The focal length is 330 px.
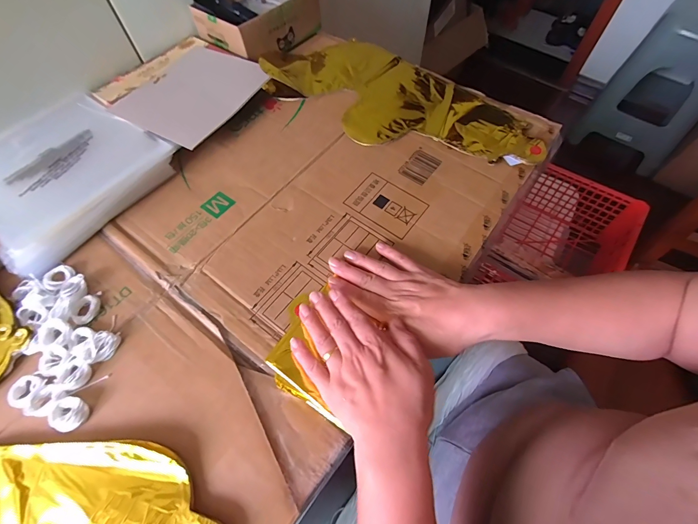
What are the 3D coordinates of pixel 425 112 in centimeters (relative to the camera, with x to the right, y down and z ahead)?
(11.8, -23.1, 51.2)

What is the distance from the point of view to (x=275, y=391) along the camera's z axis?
32.0 cm

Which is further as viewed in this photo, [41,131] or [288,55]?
[288,55]

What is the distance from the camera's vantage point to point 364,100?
51.7cm

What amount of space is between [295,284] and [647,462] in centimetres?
31.3

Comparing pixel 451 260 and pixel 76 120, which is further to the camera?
pixel 76 120

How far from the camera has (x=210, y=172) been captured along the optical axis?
1.485ft

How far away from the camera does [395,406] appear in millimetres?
259

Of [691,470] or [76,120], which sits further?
[76,120]

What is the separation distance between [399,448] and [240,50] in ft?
1.995

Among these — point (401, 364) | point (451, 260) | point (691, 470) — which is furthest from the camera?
point (451, 260)

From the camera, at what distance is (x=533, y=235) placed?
2.924ft

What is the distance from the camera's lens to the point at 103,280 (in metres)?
0.379

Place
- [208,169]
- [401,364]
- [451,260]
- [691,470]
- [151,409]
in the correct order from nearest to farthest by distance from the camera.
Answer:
[691,470] < [401,364] < [151,409] < [451,260] < [208,169]

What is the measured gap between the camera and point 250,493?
0.912 feet

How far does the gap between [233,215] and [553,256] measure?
805mm

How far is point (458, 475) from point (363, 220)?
30.6 cm

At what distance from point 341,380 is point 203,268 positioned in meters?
0.208

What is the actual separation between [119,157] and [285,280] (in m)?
0.286

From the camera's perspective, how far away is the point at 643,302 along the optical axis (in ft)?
0.969

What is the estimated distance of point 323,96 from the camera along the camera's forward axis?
1.734 feet

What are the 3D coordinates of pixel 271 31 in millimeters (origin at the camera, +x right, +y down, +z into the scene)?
(-130, -384, 555)

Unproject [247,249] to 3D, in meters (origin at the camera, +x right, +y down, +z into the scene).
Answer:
(-0.120, -0.015, 0.392)
